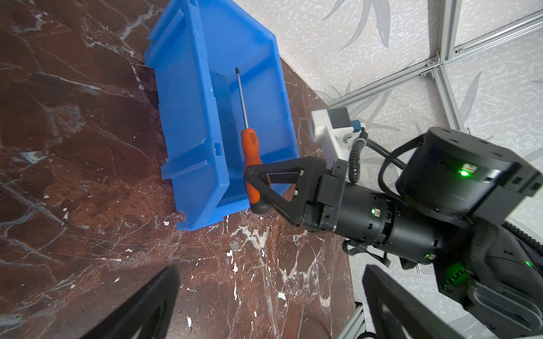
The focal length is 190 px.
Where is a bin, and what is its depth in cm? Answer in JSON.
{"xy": [195, 95], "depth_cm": 18.5}
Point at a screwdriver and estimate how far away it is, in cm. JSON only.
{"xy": [259, 204], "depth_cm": 21.4}
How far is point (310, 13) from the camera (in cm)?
47.4
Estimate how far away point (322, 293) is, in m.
0.481
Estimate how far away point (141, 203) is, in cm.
21.1
